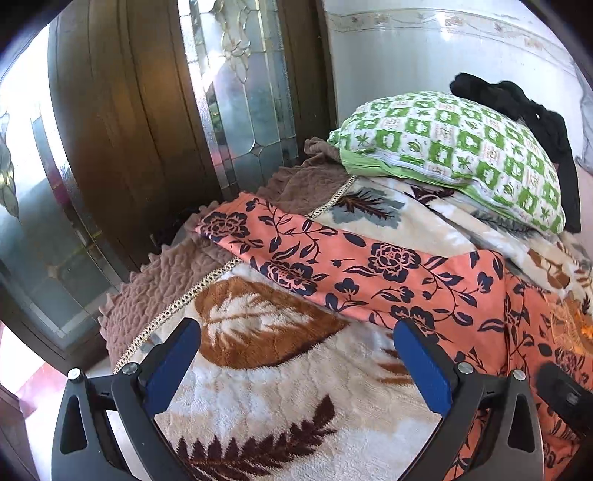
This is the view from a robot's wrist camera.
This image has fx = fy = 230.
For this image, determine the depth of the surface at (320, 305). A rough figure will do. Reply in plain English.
That's 24 cm.
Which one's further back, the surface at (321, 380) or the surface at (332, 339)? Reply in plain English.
The surface at (332, 339) is the farther one.
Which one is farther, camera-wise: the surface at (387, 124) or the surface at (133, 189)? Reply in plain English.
The farther one is the surface at (133, 189).
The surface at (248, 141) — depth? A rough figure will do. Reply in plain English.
The depth is 72 cm.
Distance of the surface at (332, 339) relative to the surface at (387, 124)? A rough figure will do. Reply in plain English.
approx 36 cm
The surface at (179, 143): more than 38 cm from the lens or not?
Yes.
